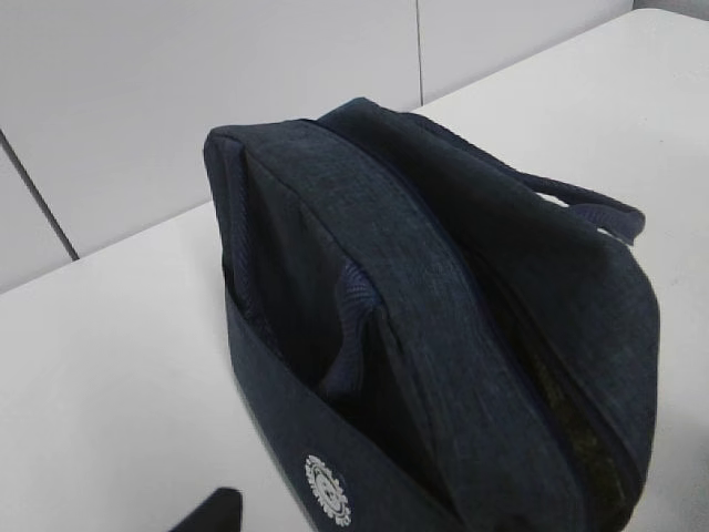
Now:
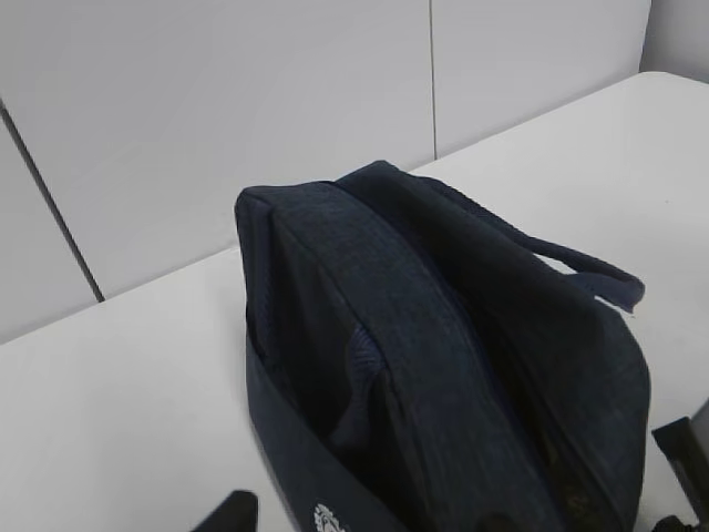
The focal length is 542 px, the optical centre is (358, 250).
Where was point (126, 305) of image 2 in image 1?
[101, 263]
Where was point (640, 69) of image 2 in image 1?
[634, 6]
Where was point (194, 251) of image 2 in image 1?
[171, 206]
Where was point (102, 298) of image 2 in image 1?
[76, 257]
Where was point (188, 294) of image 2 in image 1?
[166, 250]
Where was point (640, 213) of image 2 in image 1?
[634, 155]
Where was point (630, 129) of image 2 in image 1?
[624, 68]
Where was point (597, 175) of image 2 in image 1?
[590, 117]
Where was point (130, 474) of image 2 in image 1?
[110, 435]
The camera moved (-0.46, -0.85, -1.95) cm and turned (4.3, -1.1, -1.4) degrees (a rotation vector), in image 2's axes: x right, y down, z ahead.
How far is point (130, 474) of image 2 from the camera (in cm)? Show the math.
Same point in image 1: (110, 435)
Lens distortion: small
With the camera's turn undone = (110, 435) rotated by (-4.3, 1.1, 1.4) degrees = (111, 474)
Parallax in x = 111 - 130 = -19 px
Pixels from centre = 111 - 358 = -247 px
Depth = (focal length * move right - pixels from centre * move ahead) / parallax = (542 * (-0.46) - (-247) * (-1.95)) / (-19) = (-249.32 - 481.65) / (-19) = -730.97 / (-19) = 38.5 cm
